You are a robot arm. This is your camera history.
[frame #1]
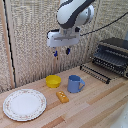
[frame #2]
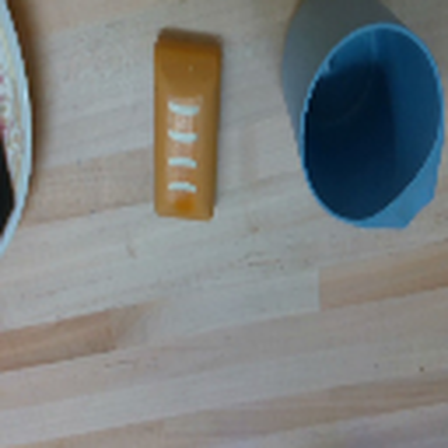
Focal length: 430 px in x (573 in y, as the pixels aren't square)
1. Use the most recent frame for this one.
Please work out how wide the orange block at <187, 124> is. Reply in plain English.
Maybe 4.3 centimetres.
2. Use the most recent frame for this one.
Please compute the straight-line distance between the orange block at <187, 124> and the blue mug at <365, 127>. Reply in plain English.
Close to 12.2 centimetres.
